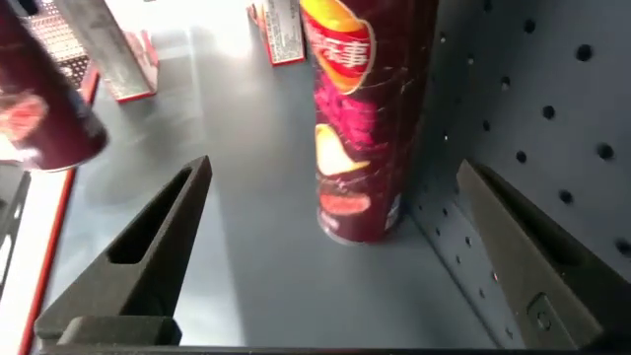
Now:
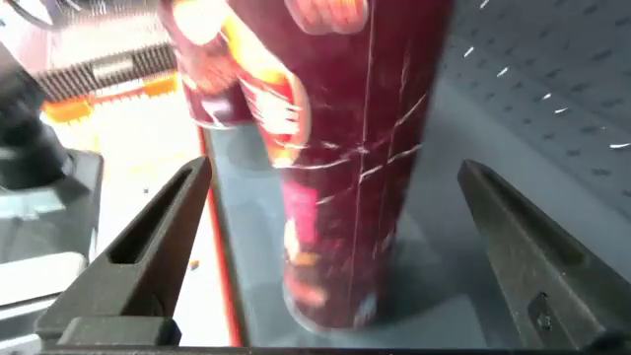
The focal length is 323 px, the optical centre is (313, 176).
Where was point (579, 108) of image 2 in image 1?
hidden
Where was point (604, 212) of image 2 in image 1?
[424, 245]
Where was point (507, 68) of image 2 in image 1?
hidden
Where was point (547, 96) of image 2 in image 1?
hidden
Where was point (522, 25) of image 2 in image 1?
hidden
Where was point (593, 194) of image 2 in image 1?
[418, 226]
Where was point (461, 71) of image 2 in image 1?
hidden
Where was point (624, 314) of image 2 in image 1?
on the gripper
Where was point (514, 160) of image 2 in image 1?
hidden
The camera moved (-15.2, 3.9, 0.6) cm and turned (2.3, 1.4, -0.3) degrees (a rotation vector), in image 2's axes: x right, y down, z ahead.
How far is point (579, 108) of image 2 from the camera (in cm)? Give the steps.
Same point in image 1: hidden, so can't triangulate
Depth by eye ≈ 26.3 cm
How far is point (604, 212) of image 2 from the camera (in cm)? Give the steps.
Same point in image 1: (424, 245)
Lens distortion: small
Corrected for the turn = (424, 245) rotated by (-2.3, -1.4, 0.3) degrees = (416, 259)
Parallax in x = 416 - 604 = -188 px
Pixels from centre = 416 - 313 = 103 px
Depth = (focal length · move right - pixels from centre · move ahead) / parallax = (323 · (-15.2) - 103 · 0.6) / (-188) = (-4909.6 - 61.8) / (-188) = -4971.4 / (-188) = 26.4 cm
